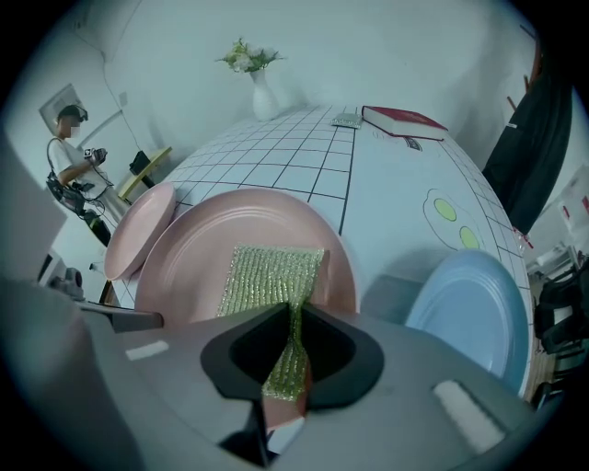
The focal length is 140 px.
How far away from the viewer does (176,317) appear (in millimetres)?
118

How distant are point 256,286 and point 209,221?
12.7 cm

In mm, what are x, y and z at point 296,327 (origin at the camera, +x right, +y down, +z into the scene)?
(1, 76, 103)

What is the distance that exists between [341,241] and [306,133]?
0.357m

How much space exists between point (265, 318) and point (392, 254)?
143mm

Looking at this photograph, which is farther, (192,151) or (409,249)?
(192,151)

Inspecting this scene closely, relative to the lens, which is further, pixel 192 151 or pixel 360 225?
pixel 192 151

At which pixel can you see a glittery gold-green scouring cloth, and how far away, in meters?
[270, 274], 0.120 meters

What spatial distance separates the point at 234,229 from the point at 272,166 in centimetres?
15.4

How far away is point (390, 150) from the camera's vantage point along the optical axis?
9.80 inches

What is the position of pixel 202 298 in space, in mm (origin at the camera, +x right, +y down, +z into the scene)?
(-105, 71, 131)

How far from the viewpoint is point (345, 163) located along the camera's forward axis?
0.232 meters

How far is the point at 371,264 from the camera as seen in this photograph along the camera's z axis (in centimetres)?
13.4

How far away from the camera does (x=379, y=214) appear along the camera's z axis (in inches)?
6.45

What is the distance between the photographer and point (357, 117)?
1.118ft

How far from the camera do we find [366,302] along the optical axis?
4.57 inches

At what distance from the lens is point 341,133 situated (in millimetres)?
308

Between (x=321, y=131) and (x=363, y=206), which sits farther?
(x=321, y=131)
